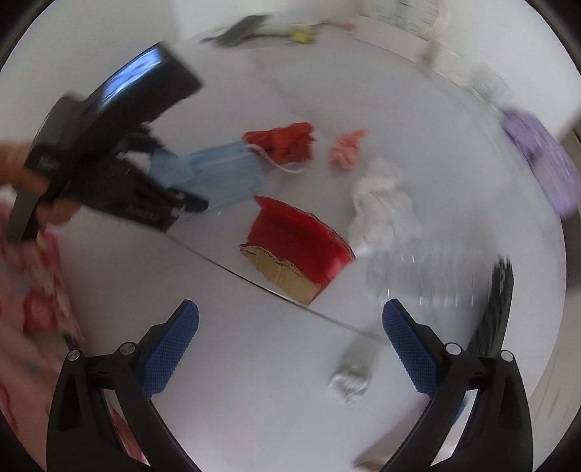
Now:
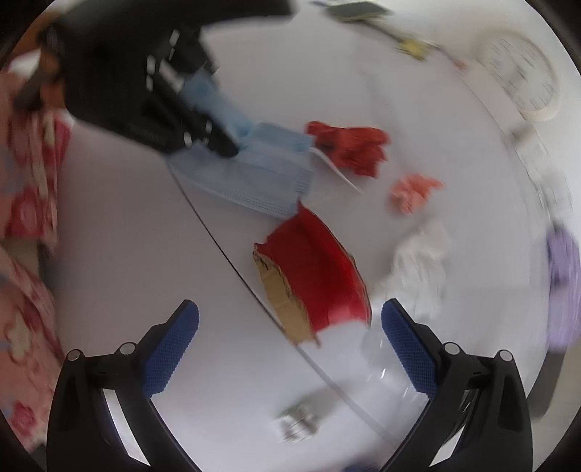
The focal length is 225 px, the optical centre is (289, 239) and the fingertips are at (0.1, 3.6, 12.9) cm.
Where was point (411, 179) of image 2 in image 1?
[340, 140]
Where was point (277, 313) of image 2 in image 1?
[279, 286]
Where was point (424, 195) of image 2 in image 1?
[355, 145]
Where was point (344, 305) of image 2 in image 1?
[333, 259]
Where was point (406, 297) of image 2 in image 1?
[381, 228]
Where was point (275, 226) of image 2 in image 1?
[250, 226]
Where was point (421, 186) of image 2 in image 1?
[350, 141]
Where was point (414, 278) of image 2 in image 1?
[380, 210]
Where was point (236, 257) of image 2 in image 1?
[229, 262]
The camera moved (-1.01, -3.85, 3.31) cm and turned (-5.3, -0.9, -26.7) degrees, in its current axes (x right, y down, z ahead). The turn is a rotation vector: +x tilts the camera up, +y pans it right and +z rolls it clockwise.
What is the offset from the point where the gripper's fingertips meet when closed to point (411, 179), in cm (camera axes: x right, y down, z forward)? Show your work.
In image 1: (340, 140)
Lens distortion: large, but it has little effect on this depth
With the camera's turn undone = (340, 140) rotated by (5.3, 0.9, 26.7) degrees = (392, 151)
Parallax in y = 151 - 179 = -28 px
Pixels from centre = 151 - 239 = -88 px
Depth = (focal length * move down - pixels from centre * move ahead) / parallax = (225 * (-3.85) - (-88) * 3.31) / (-28) = (-866.25 - (-291.28)) / (-28) = -574.97 / (-28) = 20.5 cm
Right of the camera ≈ 12.8 cm
Down from the camera ≈ -6.3 cm
From the fingertips = (right, down, depth) - fingertips = (12.8, -6.3, 20.5) - (0.1, 3.6, 12.9) = (12.7, -9.9, 7.6) cm
Between the fingers? no
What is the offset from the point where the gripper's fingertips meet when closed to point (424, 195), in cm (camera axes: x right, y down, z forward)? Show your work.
In image 1: (355, 145)
Lens distortion: large, but it has little effect on this depth
With the camera's turn undone = (355, 145) rotated by (5.3, 0.9, 26.7) degrees = (403, 163)
Parallax in y = 163 - 195 = -32 px
Pixels from centre = 163 - 239 = -76 px
Depth = (focal length * move down - pixels from centre * move ahead) / parallax = (225 * (-3.85) - (-76) * 3.31) / (-32) = (-866.25 - (-251.56)) / (-32) = -614.69 / (-32) = 19.2 cm
Right of the camera ≈ 13.5 cm
Down from the camera ≈ -4.5 cm
From the fingertips = (right, down, depth) - fingertips = (13.5, -4.5, 19.2) - (0.1, 3.6, 12.9) = (13.4, -8.1, 6.3) cm
Between the fingers? no
